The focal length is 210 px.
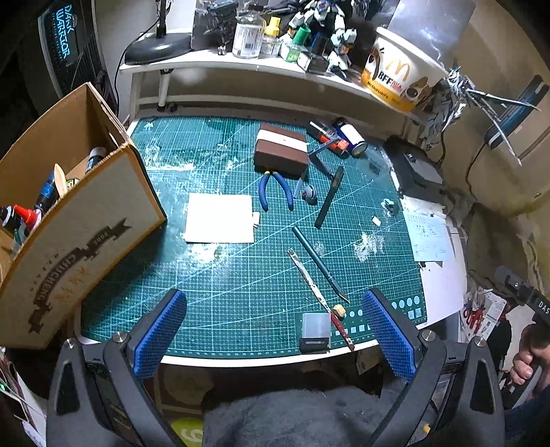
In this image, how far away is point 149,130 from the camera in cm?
34.3

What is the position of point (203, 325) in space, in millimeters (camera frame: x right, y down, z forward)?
(-89, 119, 236)

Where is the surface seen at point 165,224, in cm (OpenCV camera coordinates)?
(-15.6, -0.8, 27.8)

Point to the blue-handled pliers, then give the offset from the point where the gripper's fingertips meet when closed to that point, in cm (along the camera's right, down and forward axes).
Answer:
[262, 192], offset (-1.8, -9.4, 19.5)

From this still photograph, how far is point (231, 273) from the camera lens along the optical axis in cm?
27.2

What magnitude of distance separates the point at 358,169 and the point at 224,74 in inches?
13.90

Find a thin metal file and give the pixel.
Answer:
[309, 279]

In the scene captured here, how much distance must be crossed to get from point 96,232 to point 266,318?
231 millimetres

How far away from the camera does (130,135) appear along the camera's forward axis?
0.329 m

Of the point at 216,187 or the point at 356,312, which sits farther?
the point at 216,187

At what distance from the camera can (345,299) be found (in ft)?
0.947

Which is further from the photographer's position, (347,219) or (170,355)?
(347,219)

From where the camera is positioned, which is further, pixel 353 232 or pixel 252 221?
pixel 353 232

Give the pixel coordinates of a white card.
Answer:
(219, 218)

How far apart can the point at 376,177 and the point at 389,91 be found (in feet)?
0.633

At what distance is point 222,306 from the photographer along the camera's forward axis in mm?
252

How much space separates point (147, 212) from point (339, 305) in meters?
0.281

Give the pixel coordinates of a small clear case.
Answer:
(315, 331)

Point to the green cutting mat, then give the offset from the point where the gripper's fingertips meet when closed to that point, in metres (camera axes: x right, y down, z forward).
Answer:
(240, 275), offset (-0.045, 0.024, 0.143)

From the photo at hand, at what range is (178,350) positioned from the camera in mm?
215

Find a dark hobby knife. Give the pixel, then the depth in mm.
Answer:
(320,262), 302 mm

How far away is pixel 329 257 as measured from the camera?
31.3 cm

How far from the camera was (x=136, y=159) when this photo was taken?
0.532 ft
